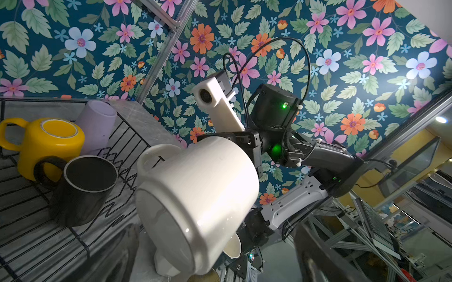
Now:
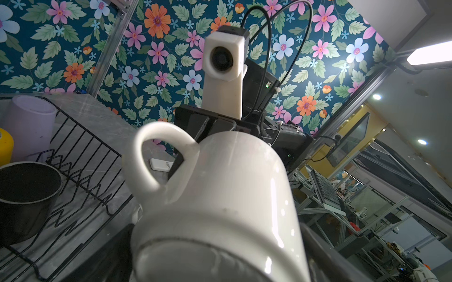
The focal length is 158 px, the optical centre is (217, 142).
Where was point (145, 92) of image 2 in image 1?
[184, 102]
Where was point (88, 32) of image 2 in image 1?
[144, 49]
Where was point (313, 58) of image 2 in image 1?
[364, 73]
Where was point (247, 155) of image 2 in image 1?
moved
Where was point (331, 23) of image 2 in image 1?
[388, 36]
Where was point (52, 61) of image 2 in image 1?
[114, 73]
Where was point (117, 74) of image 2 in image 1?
[161, 85]
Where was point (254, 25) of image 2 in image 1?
[296, 40]
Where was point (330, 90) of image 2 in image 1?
[383, 109]
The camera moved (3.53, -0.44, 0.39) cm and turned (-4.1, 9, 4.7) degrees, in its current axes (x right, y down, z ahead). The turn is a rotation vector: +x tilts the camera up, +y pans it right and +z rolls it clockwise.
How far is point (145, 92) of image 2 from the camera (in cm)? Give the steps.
Match in image 1: (184, 102)
Lens distortion: small
Without the rotation = (184, 102) rotated by (4.1, -9, -4.7) degrees = (152, 92)
Disparity in x = 152 - 145 = 7 px, too small to triangulate
Depth by eye: about 77.8 cm
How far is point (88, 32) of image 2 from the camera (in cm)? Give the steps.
Match in image 1: (144, 49)
Lens distortion: small, but non-square pixels can throw off triangulation
Depth by eye: about 60.4 cm
